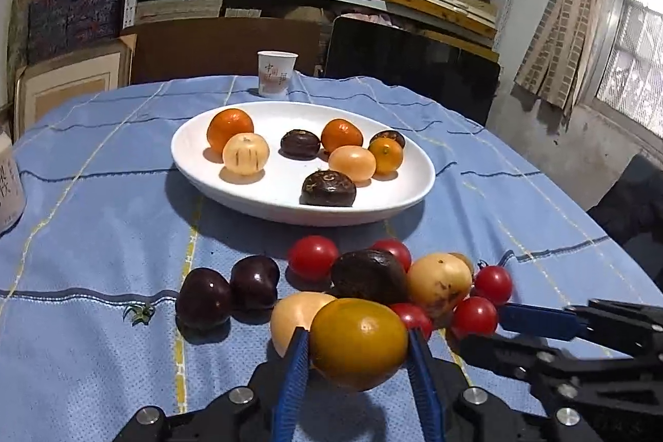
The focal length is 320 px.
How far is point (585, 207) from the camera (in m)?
1.223
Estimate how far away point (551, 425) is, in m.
0.062
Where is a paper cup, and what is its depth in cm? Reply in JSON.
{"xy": [276, 73], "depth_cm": 47.0}
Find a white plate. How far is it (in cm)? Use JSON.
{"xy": [305, 208], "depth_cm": 19.3}
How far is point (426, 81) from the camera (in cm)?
136.3
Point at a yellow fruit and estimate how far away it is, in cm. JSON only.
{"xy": [358, 341], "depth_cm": 10.6}
